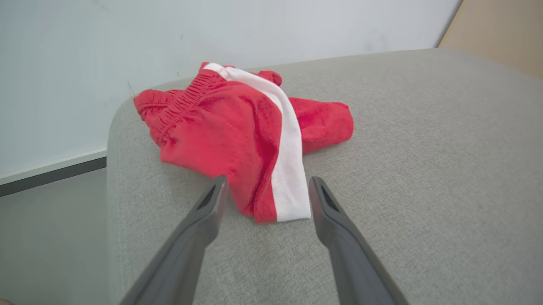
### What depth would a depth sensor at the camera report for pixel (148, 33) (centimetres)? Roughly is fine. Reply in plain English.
The distance from the camera to pixel (148, 33) is 47cm.

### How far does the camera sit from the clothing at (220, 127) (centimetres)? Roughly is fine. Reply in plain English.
Judging by eye, the clothing at (220, 127) is 13cm from the camera.

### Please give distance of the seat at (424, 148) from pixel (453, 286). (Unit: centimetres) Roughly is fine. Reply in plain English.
Pixel (453, 286) lies at a distance from the seat at (424, 148) of about 14cm.

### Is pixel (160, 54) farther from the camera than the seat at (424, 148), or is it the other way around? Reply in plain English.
In this photo, of pixel (160, 54) and the seat at (424, 148), the more distant one is pixel (160, 54).

